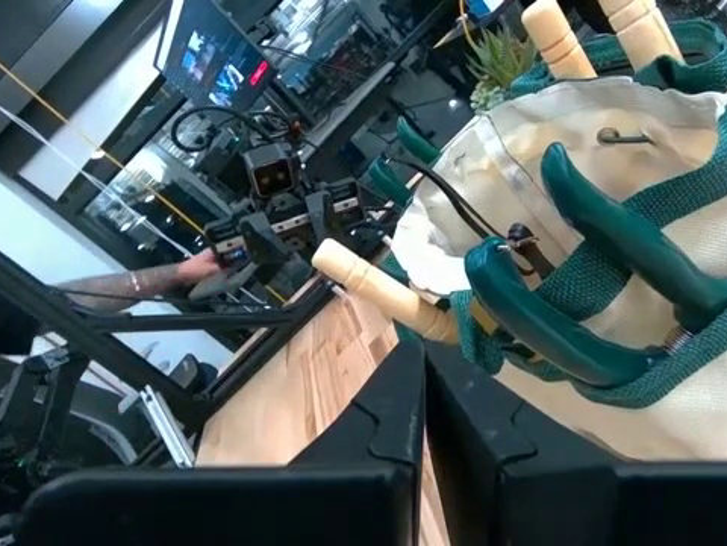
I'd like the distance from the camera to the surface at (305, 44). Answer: 292.3 centimeters
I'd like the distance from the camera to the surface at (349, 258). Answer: 25.5 centimeters
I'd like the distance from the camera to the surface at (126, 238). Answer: 356.1 centimeters
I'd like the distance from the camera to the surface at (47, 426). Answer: 75.3 centimeters
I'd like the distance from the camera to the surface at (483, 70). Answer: 63.7 centimeters
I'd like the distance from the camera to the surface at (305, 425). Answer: 53.5 centimeters
